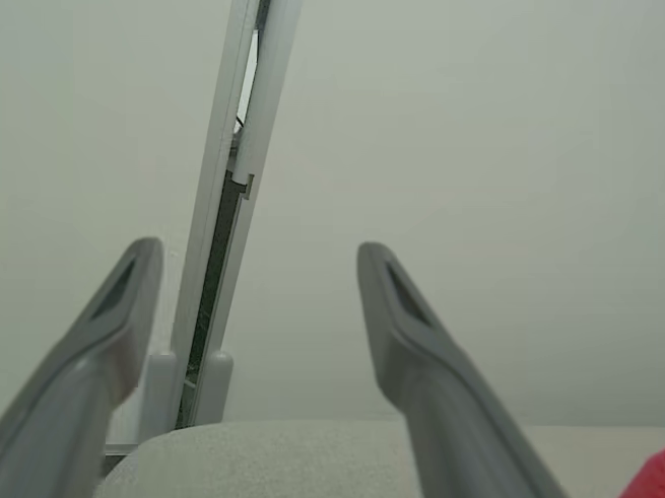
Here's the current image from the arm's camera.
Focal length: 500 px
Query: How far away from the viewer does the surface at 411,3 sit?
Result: It's about 59cm away.
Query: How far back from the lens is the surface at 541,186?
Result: Maybe 76cm.
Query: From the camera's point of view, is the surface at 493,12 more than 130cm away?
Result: no
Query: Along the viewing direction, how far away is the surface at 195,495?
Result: I'd estimate 32cm.
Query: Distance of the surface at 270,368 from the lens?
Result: Close to 73cm.
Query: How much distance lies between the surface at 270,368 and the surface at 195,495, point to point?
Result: ~40cm
